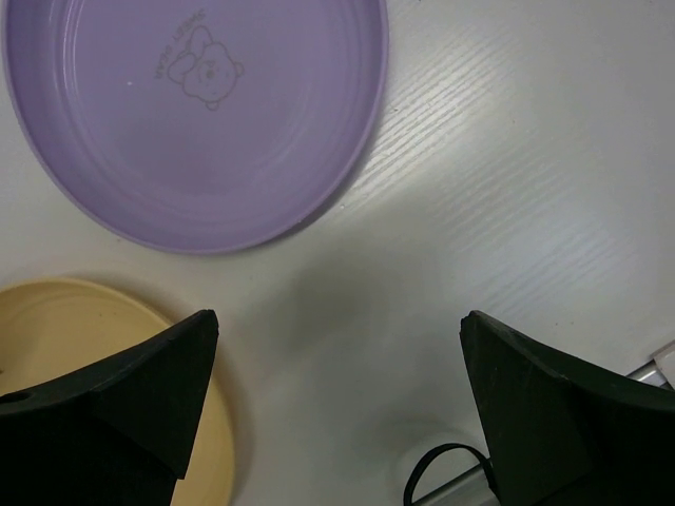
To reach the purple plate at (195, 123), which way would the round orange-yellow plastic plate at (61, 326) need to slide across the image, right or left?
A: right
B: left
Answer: A
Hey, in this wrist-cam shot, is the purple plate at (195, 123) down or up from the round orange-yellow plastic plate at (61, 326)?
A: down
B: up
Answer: B
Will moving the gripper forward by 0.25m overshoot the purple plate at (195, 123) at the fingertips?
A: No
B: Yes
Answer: B
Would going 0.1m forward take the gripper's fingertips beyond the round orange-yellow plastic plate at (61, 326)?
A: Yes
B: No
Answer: A
